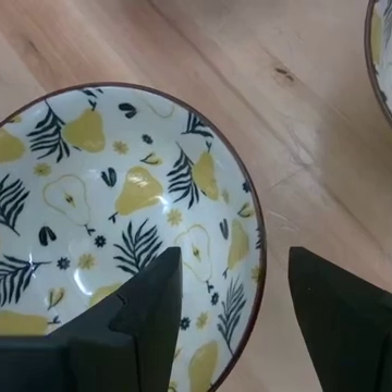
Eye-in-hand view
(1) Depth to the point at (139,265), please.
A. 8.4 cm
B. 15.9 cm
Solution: B
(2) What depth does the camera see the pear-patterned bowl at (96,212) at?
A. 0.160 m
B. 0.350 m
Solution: A
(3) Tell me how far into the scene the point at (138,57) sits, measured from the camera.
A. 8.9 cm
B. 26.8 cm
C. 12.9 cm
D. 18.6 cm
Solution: D
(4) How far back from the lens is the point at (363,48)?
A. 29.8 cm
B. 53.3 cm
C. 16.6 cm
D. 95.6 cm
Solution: C
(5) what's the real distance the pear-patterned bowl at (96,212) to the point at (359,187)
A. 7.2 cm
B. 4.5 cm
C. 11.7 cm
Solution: C
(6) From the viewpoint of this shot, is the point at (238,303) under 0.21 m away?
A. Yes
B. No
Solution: A
